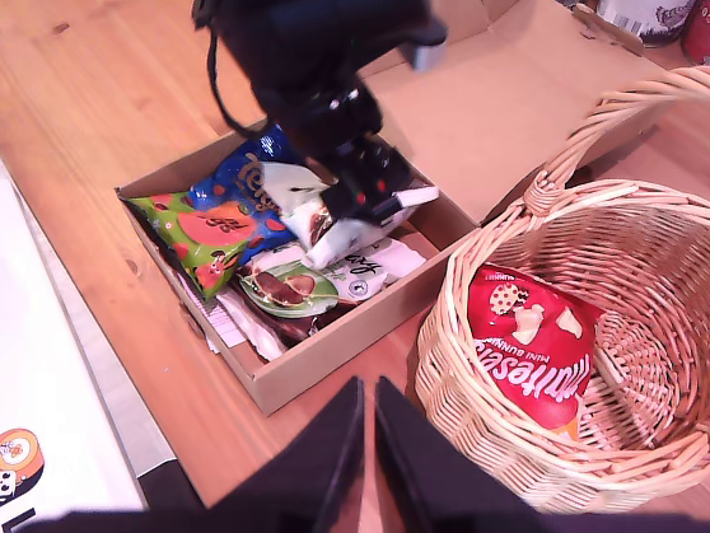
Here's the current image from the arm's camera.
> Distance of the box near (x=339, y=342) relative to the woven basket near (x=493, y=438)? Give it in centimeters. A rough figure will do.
13 cm
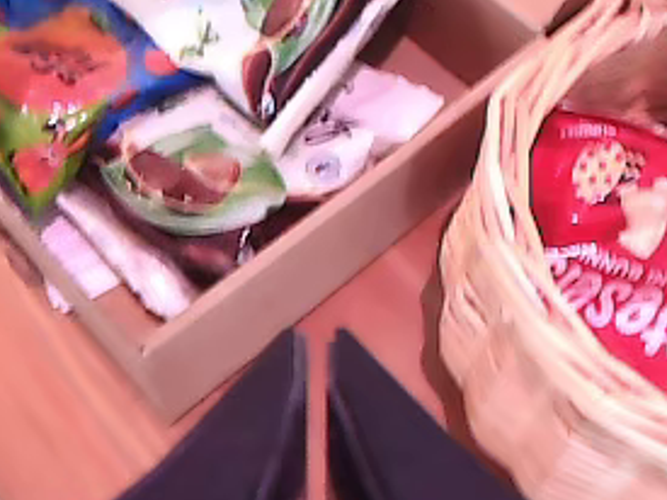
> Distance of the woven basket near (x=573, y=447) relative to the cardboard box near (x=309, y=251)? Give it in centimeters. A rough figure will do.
12 cm
